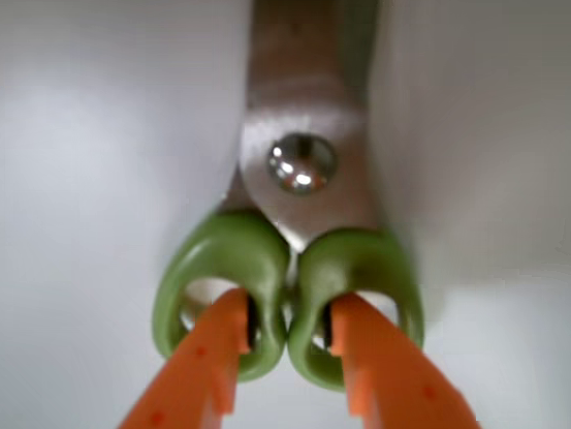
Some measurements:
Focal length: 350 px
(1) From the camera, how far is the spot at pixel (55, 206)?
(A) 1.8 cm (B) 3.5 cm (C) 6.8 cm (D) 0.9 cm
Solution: (C) 6.8 cm
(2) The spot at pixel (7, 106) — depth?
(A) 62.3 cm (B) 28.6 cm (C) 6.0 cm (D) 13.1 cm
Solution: (C) 6.0 cm
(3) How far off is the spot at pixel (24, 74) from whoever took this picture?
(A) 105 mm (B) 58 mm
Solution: (B) 58 mm
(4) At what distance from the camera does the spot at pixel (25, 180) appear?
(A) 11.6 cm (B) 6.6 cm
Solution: (B) 6.6 cm
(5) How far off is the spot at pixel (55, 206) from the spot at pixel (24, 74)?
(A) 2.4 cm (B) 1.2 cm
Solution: (A) 2.4 cm
